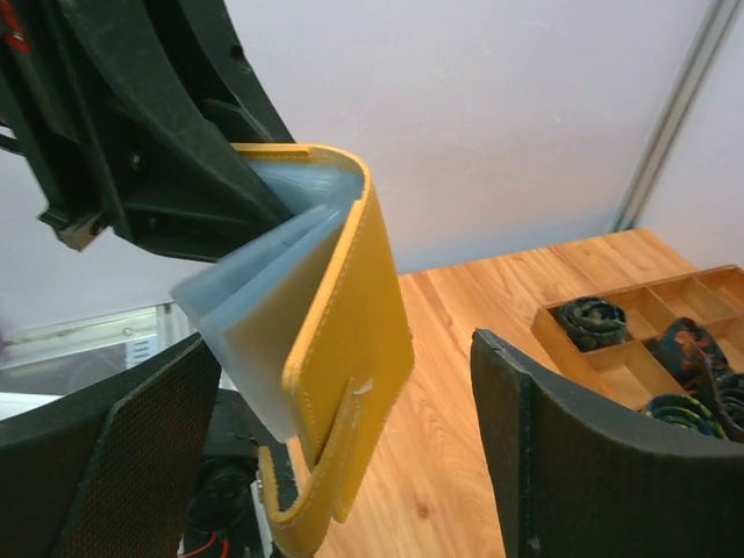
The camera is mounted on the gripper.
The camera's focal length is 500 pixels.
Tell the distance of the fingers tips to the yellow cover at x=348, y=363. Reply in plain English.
Looks like 7mm.

